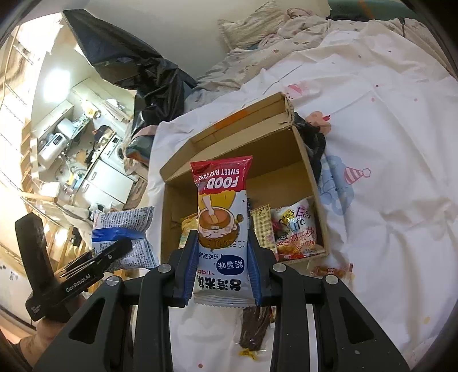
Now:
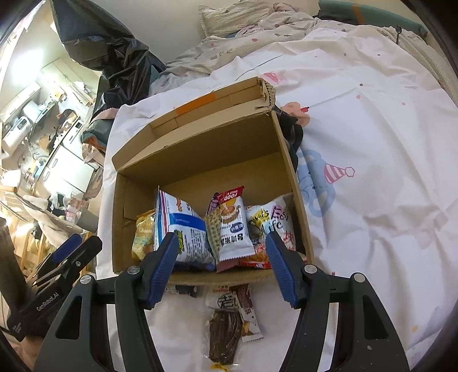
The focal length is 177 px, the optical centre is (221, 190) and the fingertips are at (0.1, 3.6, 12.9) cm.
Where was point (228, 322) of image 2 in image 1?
[260, 310]
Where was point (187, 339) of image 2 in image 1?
[221, 327]
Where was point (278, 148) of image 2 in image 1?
[300, 158]
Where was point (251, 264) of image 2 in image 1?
[279, 256]
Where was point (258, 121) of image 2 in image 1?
[283, 135]
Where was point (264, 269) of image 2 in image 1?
[290, 260]
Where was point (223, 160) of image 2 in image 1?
[257, 169]
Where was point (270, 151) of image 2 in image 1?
[295, 160]
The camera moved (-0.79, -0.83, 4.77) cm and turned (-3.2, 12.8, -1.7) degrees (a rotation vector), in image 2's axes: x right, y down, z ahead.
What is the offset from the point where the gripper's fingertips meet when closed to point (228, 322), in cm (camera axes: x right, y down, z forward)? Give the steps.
Same point in image 1: (260, 310)
Lens distortion: too large to triangulate
Depth by eye ≈ 19.6 cm
Right of the camera ≈ 1.0 cm
Down from the camera ≈ 18.5 cm
Offset = (right, down, depth) − fingertips = (1.0, 18.5, 19.6) − (0.1, 3.6, 12.9) = (0.9, 14.9, 6.7) cm
Between the fingers? no
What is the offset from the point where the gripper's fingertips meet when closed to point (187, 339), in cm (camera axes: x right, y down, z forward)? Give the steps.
Same point in image 1: (221, 327)
Lens distortion: too large to triangulate
Depth by eye ≈ 20.2 cm
Right of the camera ≈ -5.4 cm
Down from the camera ≈ 23.7 cm
Offset = (right, down, depth) − fingertips = (-5.4, 23.7, 20.2) − (0.1, 3.6, 12.9) = (-5.5, 20.1, 7.3) cm
Between the fingers? no
